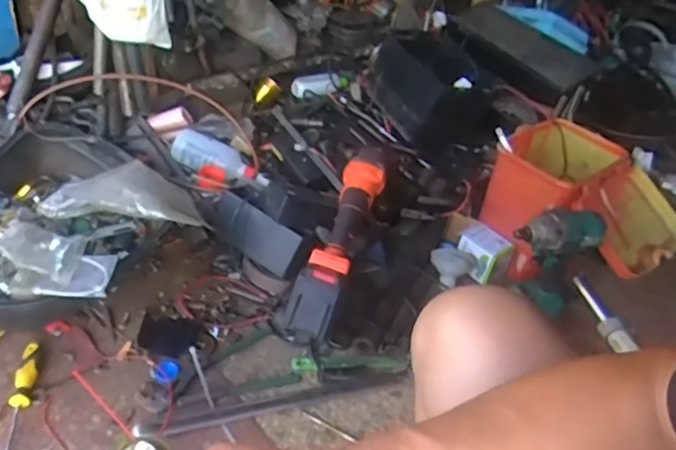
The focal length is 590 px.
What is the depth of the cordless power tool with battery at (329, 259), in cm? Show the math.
Opposite edges: (374, 146), (299, 338)
Physical size ≈ 33.5 cm
Size in the image = √((374 − 299)² + (338 − 146)²) = 206 px
Distance = focal length × physical size ÷ size in the image = 590 × 33.5 ÷ 206 = 95.9 cm
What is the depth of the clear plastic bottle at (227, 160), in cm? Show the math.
Opposite edges: (172, 142), (269, 182)
Physical size ≈ 21.1 cm
Size in the image = √((269 − 172)² + (182 − 142)²) = 105 px
Distance = focal length × physical size ÷ size in the image = 590 × 21.1 ÷ 105 = 118.6 cm
